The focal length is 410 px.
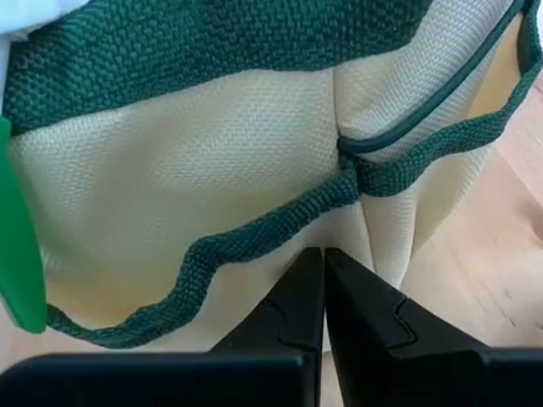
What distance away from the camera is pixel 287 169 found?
0.314 feet

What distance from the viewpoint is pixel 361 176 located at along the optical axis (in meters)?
0.102

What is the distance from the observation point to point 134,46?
3.02 inches

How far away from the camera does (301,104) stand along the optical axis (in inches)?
3.43

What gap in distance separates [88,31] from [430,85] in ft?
0.238

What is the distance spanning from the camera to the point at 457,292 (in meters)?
0.163

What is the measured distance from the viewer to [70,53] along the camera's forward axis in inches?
3.00

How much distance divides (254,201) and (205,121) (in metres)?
0.023

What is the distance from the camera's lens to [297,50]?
0.263 ft

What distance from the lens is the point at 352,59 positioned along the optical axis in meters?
0.084

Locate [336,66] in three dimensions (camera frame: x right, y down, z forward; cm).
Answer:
(1.4, -2.9, 8.4)

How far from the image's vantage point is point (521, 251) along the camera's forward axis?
0.163 metres

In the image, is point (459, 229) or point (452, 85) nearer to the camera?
point (452, 85)

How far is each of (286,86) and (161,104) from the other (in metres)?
0.026

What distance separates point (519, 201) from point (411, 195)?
9.5cm

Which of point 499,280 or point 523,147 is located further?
point 523,147

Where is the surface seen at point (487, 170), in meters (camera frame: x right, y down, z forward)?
(0.100, -0.015, 0.181)

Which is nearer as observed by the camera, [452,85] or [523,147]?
[452,85]

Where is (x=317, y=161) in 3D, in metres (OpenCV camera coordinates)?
(0.011, -0.010, 0.096)

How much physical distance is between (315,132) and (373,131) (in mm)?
14

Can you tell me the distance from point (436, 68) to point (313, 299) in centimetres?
5.9

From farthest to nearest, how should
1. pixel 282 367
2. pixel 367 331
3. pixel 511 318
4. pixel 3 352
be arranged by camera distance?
1. pixel 3 352
2. pixel 511 318
3. pixel 367 331
4. pixel 282 367

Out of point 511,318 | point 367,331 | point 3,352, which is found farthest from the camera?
point 3,352
